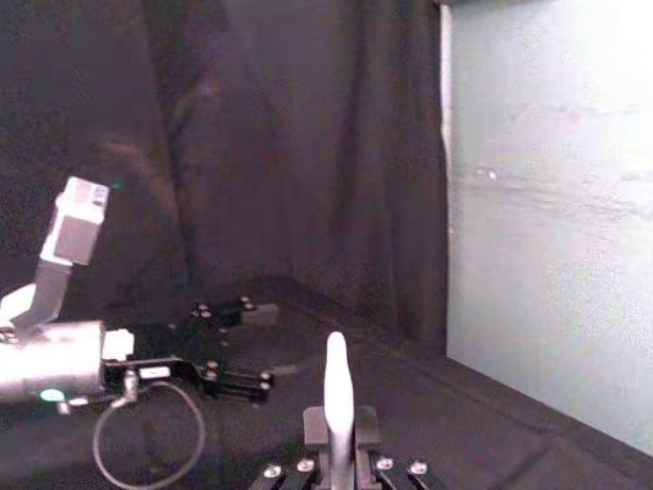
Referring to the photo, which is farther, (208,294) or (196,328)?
(208,294)

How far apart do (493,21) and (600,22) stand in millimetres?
175

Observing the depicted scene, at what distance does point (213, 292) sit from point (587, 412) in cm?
65.4

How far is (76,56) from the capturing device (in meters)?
0.692

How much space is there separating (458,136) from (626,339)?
43.0 cm

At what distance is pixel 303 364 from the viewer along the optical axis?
0.595 meters

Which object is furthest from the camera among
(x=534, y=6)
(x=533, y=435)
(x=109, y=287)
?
(x=109, y=287)

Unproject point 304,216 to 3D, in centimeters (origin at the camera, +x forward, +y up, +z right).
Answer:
(91.6, 5.5, -4.2)

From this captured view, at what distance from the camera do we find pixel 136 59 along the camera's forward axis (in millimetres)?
729

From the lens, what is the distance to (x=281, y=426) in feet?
1.581

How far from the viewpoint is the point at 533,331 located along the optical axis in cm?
84.6

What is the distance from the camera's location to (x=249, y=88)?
817 mm

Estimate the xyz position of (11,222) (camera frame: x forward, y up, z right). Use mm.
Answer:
(714, 35, -482)

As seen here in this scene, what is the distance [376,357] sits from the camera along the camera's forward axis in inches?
23.98

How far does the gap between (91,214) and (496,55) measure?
2.386 feet

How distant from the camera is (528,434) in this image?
455mm

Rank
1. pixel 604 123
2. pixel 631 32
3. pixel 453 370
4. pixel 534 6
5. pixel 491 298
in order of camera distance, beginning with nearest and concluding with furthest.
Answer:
pixel 453 370 < pixel 631 32 < pixel 604 123 < pixel 534 6 < pixel 491 298

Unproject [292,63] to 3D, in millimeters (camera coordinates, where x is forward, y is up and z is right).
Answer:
(828, 315, -60)

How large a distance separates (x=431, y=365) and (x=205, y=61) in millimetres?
583

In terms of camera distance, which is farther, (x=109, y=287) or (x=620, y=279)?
(x=109, y=287)

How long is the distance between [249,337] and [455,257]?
1.547ft

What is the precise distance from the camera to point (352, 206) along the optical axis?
0.925 meters

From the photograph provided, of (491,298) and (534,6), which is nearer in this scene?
(534,6)
